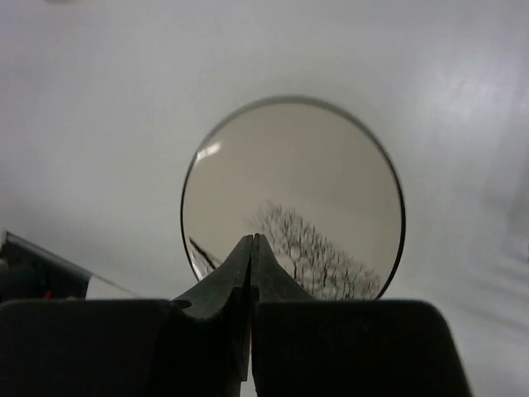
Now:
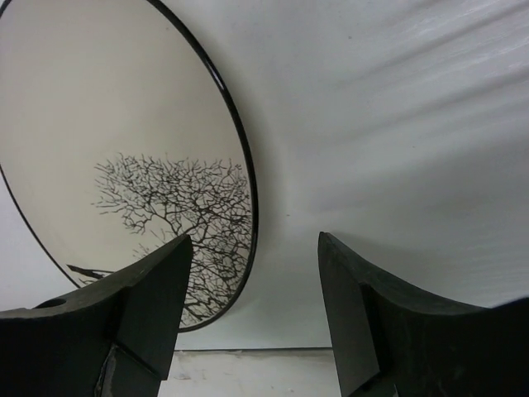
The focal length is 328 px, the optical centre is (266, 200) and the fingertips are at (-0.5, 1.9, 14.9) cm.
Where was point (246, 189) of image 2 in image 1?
[373, 292]
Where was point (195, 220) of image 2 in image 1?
[317, 278]
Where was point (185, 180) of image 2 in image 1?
[329, 256]
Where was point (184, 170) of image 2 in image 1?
[333, 251]
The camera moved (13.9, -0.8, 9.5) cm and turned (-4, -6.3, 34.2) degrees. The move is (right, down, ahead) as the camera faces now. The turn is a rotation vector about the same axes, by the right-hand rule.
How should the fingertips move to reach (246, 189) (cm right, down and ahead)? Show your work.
Same point in image 1: (373, 292)
Lens distortion: small
Without the rotation = (373, 292) rotated by (4, 6.3, -34.2) degrees = (440, 184)
Parallax in x = 440 - 246 = 194 px
Pixels from centre = 440 - 266 = 174 px
Depth = (focal length * move right - pixels from centre * move ahead) / parallax = (328 * 13.9 - 174 * 9.5) / 194 = (4559.2 - 1653) / 194 = 2906.2 / 194 = 15.0 cm
Right of the camera = (x - centre x) * depth / focal length = (246 - 266) * 15.0 / 328 = -0.9 cm
Down from the camera = (y - centre y) * depth / focal length = (189 - 200) * 15.0 / 328 = -0.5 cm
Offset = (right, down, depth) - fingertips = (-0.9, -0.5, 15.0) - (-0.5, 1.9, 14.9) = (-0.4, -2.4, 0.1) cm
Between the fingers? no
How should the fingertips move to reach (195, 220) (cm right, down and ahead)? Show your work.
Same point in image 1: (317, 278)
Lens distortion: small
Without the rotation = (317, 278) rotated by (4, 6.3, -34.2) degrees = (381, 204)
Parallax in x = 381 - 195 = 186 px
Pixels from centre = 381 - 266 = 115 px
Depth = (focal length * move right - pixels from centre * move ahead) / parallax = (328 * 13.9 - 115 * 9.5) / 186 = (4559.2 - 1092.5) / 186 = 3466.7 / 186 = 18.6 cm
Right of the camera = (x - centre x) * depth / focal length = (195 - 266) * 18.6 / 328 = -4.0 cm
Down from the camera = (y - centre y) * depth / focal length = (220 - 200) * 18.6 / 328 = 1.1 cm
Offset = (right, down, depth) - fingertips = (-4.0, 1.1, 18.6) - (-0.5, 1.9, 14.9) = (-3.5, -0.8, 3.7) cm
Between the fingers? no
